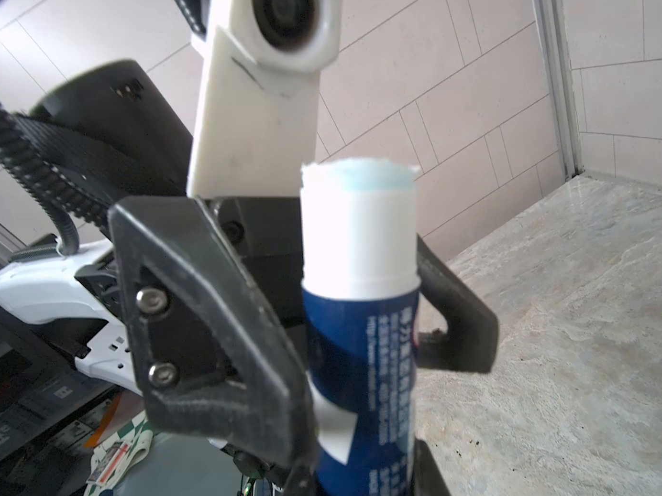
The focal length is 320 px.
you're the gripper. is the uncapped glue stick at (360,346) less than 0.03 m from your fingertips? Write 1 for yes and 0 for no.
0

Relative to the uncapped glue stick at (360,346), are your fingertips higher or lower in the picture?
lower

